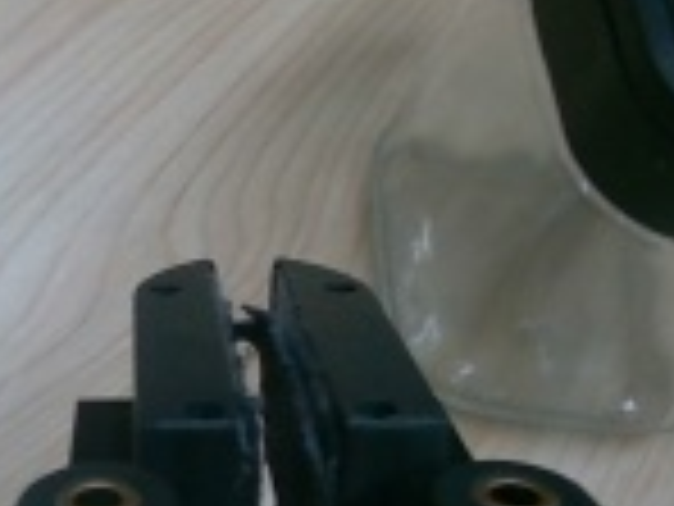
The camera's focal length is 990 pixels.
How much farther than pixel (184, 376) is pixel (88, 280) from the camera in millimetres? Just the number. 101
Seen from the camera, which is farther off, pixel (293, 407) or pixel (525, 348)? pixel (525, 348)
Give me the range from the camera to pixel (2, 467). Give it in millimetres. Just the number. 163
Camera-to-pixel (566, 449) range in millimetres? Just the number. 210
What distance separates pixel (525, 348) from pixel (594, 376) in millimetres? Just the number. 15
